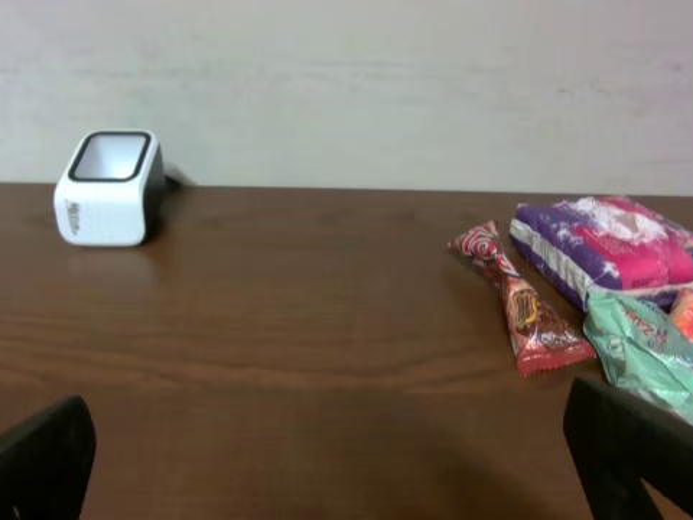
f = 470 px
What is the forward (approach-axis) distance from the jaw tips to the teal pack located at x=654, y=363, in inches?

around 6.7 in

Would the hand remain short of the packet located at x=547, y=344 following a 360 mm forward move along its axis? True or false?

false

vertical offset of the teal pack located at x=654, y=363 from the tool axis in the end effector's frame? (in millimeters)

down: 112 mm

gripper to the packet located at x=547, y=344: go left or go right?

right

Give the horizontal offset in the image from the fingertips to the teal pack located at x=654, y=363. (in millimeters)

right: 213 mm

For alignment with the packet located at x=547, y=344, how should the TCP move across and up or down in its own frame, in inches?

right: 6.4 in, down: 4.9 in

